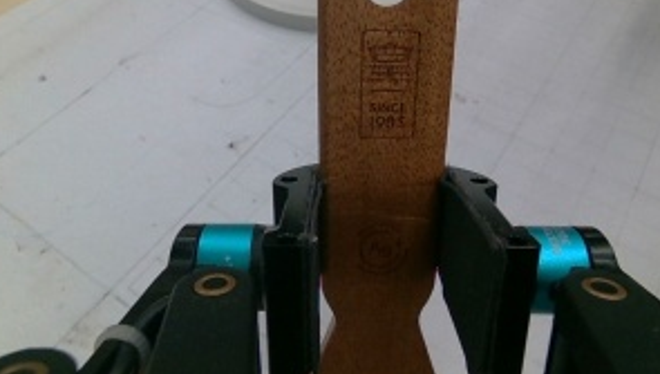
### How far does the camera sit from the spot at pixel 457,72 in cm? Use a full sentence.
The spot at pixel 457,72 has a depth from the camera of 32.4cm.

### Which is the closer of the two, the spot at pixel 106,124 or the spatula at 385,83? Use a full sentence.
Of the spatula at 385,83 and the spot at pixel 106,124, the one nearer the lens is the spatula at 385,83.

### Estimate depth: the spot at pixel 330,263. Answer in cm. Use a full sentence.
The picture puts the spot at pixel 330,263 at a depth of 9.6cm.

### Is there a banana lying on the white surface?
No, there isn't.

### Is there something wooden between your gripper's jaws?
Yes, a brown wooden object is between the jaws.

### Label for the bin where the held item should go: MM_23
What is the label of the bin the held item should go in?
The bin's label is MM_23.

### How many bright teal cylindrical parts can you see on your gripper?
There are two teal cylindrical parts, one on each side.

